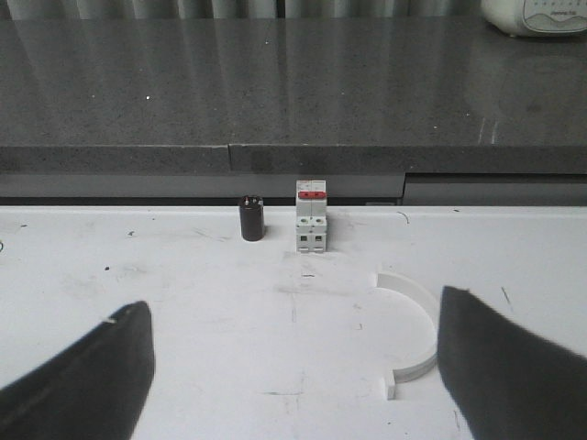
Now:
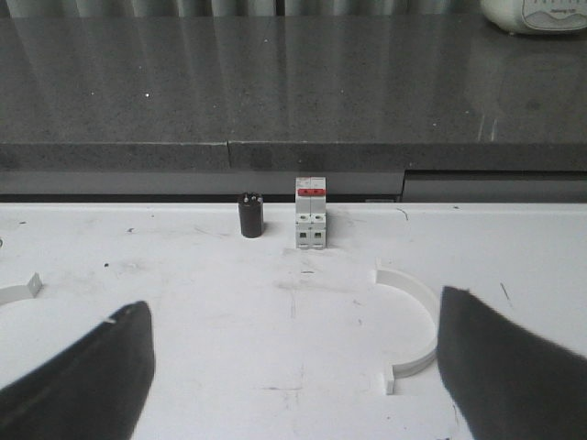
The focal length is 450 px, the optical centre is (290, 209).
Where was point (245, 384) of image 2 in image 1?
[246, 388]
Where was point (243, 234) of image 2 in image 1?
[244, 237]
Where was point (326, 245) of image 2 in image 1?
[327, 248]
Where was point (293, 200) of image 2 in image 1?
[294, 203]
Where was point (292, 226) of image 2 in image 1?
[292, 230]
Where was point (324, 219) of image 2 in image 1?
[324, 222]
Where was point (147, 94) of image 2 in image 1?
[147, 97]
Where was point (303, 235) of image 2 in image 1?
[303, 238]
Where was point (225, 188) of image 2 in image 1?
[225, 191]
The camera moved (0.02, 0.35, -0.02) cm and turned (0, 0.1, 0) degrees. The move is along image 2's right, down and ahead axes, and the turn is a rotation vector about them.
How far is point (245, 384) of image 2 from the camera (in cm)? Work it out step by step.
Same point in image 1: (246, 388)
Lens distortion: small
With the camera's turn undone = (246, 388) rotated by (0, -0.1, 0) degrees = (245, 388)
Disparity in y = 388 - 384 = 4 px, too small to triangulate
Depth by eye ≈ 39.8 cm
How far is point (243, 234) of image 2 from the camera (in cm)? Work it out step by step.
Same point in image 1: (244, 237)
Lens distortion: small
With the camera's turn undone = (244, 237) rotated by (0, -0.1, 0) degrees = (243, 237)
Disparity in y = 237 - 234 = 3 px, too small to triangulate
Depth by eye ≈ 55.9 cm
